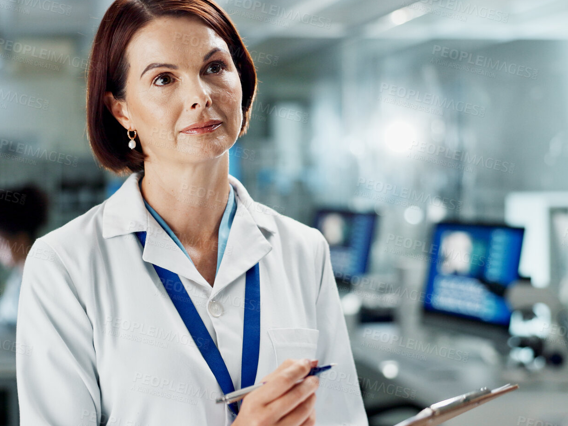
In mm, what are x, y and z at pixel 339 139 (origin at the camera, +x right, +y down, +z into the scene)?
(540, -722, 6500)

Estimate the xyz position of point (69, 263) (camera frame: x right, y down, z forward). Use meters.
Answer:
(-0.37, 0.09, 1.11)

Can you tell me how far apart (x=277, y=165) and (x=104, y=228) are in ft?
18.3

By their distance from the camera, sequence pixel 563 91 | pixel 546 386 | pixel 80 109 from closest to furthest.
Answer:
1. pixel 546 386
2. pixel 563 91
3. pixel 80 109

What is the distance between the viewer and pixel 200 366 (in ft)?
3.66

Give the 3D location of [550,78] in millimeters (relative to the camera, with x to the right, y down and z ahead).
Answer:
(1544, -783, 3932)

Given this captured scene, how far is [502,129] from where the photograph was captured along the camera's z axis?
14.5ft

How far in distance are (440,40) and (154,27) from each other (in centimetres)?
441

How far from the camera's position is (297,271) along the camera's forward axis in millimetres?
1309

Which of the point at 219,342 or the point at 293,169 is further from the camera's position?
the point at 293,169

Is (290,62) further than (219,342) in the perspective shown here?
Yes

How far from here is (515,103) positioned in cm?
426

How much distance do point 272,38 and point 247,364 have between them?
18.5 feet

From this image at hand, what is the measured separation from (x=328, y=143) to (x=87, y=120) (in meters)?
5.46

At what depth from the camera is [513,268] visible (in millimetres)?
2979

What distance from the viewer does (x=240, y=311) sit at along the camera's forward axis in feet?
3.93

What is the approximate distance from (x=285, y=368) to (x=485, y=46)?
4.18m

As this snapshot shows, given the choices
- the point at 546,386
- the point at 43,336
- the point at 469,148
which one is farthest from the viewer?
the point at 469,148

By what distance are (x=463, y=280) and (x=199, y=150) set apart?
2333 mm

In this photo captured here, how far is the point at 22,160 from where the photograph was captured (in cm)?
631

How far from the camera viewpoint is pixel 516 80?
167 inches

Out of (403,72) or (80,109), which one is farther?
(80,109)

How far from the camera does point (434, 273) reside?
3355 mm
